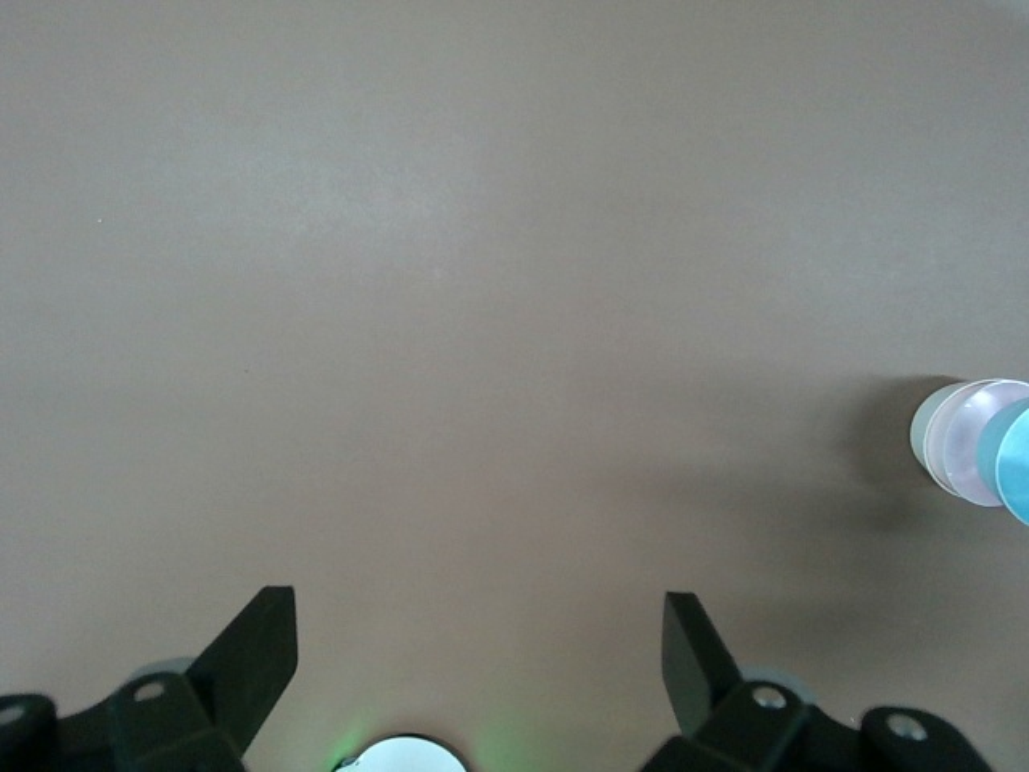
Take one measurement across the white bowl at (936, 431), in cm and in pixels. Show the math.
True size ≈ 9.3 cm
Edge pixels: (929, 472), (961, 381)
Apparent size = √((961 - 929)² + (472 - 381)²) = 96 px
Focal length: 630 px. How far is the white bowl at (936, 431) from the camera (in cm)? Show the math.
Depth = focal length · true size / apparent size = 630 · 9.3 / 96 = 61.0 cm
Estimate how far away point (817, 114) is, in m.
0.59
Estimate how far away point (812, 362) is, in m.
0.62
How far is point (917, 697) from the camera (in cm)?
66.9
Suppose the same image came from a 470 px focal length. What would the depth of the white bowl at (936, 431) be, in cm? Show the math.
Depth = focal length · true size / apparent size = 470 · 9.3 / 96 = 45.5 cm
